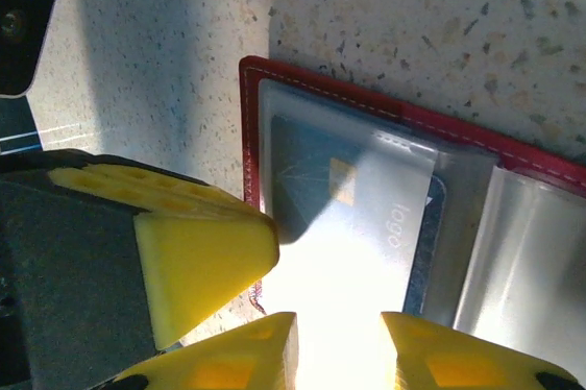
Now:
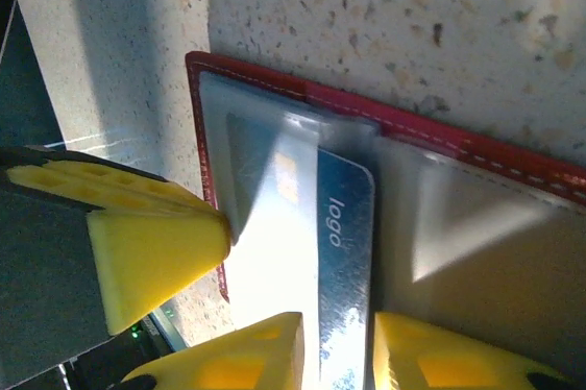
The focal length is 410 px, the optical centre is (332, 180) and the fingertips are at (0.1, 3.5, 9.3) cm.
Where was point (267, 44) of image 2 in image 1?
[364, 73]
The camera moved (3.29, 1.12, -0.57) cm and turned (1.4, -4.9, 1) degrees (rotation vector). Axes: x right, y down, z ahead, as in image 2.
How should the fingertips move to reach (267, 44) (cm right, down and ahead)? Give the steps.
Match in image 1: (364, 73)
Lens distortion: small
With the camera's turn undone = (364, 73) rotated by (-1.4, 4.9, -1) degrees = (397, 82)
Disparity in x = 397 − 267 = 130 px
Pixels from centre = 397 − 332 = 65 px
Depth = (focal length × move right − pixels from centre × move ahead) ÷ disparity = (410 × 3.29 − 65 × (-0.57)) ÷ 130 = (1348.9 − (-37.05)) ÷ 130 = 1385.95 ÷ 130 = 10.7 cm
Right of the camera = (x − centre x) × depth ÷ focal length = (267 − 332) × 10.7 ÷ 410 = -1.7 cm
Down from the camera = (y − centre y) × depth ÷ focal length = (44 − 180) × 10.7 ÷ 410 = -3.5 cm
Offset = (right, down, depth) − fingertips = (-1.7, -3.5, 10.7) − (0.1, 3.5, 9.3) = (-1.8, -7.0, 1.4) cm
Would closing now pinch that exact spot? no
